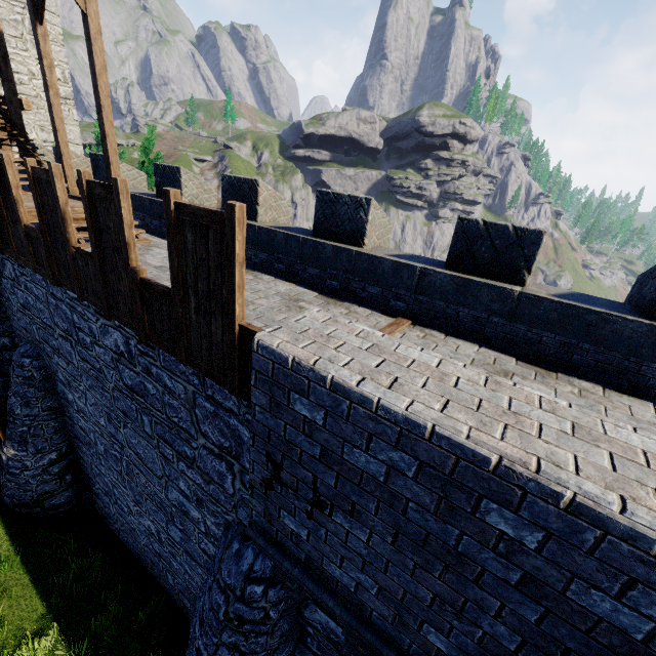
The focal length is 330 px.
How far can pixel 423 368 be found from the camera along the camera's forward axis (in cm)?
268

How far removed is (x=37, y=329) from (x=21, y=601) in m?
6.40

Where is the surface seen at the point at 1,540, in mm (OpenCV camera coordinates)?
(-8623, 5618, 8664)

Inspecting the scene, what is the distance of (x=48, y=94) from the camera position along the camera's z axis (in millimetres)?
9734

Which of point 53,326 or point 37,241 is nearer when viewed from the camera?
point 37,241

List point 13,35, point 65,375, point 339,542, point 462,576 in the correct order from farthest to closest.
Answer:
point 13,35
point 65,375
point 339,542
point 462,576

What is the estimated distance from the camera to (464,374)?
8.75 ft

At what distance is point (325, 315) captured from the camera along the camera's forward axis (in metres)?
3.44

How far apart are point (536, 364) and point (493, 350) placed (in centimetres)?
65

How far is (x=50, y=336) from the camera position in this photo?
777cm

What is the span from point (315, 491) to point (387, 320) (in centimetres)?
375

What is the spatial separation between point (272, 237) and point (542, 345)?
228 inches

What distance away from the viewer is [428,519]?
234 centimetres

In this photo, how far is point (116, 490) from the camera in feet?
28.0

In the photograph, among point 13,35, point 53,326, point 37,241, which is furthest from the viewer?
point 13,35

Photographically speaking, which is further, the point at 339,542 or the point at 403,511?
the point at 339,542

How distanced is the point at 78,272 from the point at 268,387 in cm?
484

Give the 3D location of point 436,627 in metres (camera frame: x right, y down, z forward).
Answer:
(0.86, 2.40, 2.62)

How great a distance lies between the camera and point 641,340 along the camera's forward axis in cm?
454

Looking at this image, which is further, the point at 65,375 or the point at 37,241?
the point at 65,375

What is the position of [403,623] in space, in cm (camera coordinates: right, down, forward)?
(65, 256, 284)

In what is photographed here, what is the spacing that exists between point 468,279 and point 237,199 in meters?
5.90

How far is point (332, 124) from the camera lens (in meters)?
79.2
